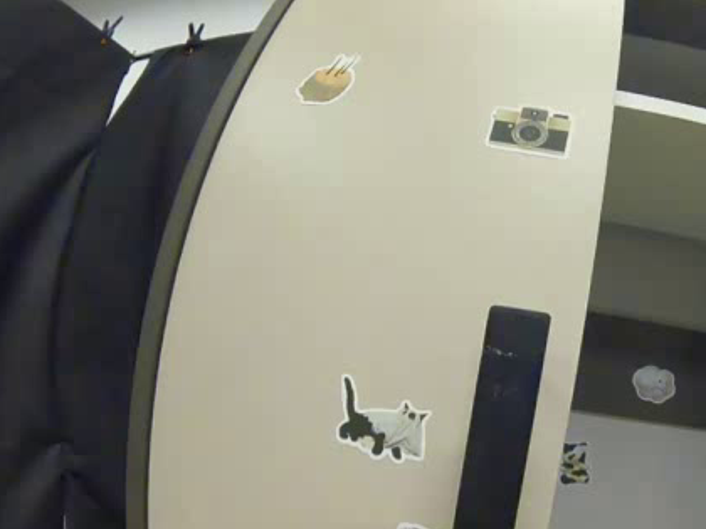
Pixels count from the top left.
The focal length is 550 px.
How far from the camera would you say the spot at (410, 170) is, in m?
Around 0.32 m.
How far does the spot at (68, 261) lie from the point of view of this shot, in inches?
Around 40 in.
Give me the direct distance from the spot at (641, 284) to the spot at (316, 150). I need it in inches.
It's about 16 in.
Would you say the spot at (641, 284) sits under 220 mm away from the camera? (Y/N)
N
